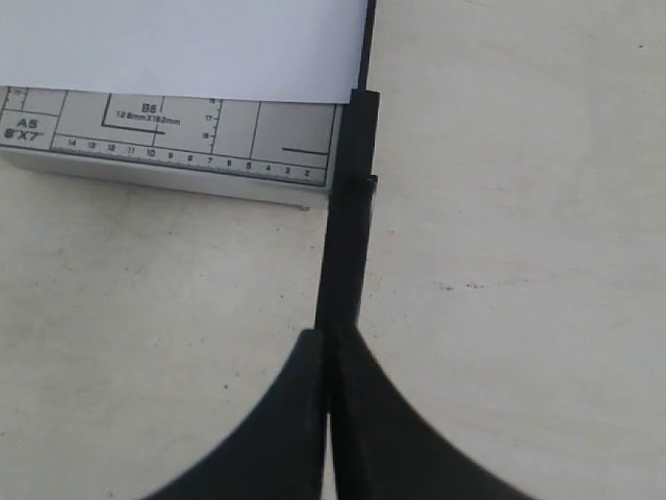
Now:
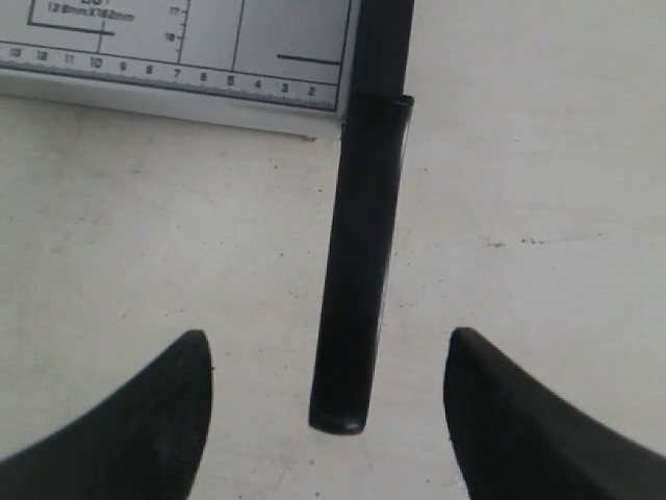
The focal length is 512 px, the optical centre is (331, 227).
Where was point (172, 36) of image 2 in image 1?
[206, 135]
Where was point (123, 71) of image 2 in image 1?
[170, 159]
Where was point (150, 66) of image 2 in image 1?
[190, 155]
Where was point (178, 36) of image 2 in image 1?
[211, 135]
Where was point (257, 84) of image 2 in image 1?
[268, 168]
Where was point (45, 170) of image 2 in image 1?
[99, 232]
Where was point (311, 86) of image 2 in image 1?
[307, 170]
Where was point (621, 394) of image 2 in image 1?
[549, 406]
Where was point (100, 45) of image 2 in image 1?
[154, 141]
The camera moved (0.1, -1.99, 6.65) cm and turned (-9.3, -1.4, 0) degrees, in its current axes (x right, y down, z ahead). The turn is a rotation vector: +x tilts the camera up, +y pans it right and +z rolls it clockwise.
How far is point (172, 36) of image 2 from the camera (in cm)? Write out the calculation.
Match in image 1: (206, 135)
Lens distortion: small
Without the rotation = (206, 135) rotated by (9.3, 1.4, 0) degrees = (214, 47)
Disparity in x = 214 - 172 = 42 px
Pixels from centre = 214 - 331 = -117 px
Depth = (focal length * move right - pixels from centre * move ahead) / disparity = (512 * 0.1 - (-117) * 6.65) / 42 = (51.2 - (-778.05)) / 42 = 829.25 / 42 = 19.7 cm
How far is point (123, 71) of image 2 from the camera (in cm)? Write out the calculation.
Match in image 1: (170, 159)
Lens distortion: small
Without the rotation = (170, 159) rotated by (9.3, 1.4, 0) degrees = (178, 73)
Disparity in x = 178 - 123 = 55 px
Pixels from centre = 178 - 331 = -153 px
Depth = (focal length * move right - pixels from centre * move ahead) / disparity = (512 * 0.1 - (-153) * 6.65) / 55 = (51.2 - (-1017.45)) / 55 = 1068.65 / 55 = 19.4 cm
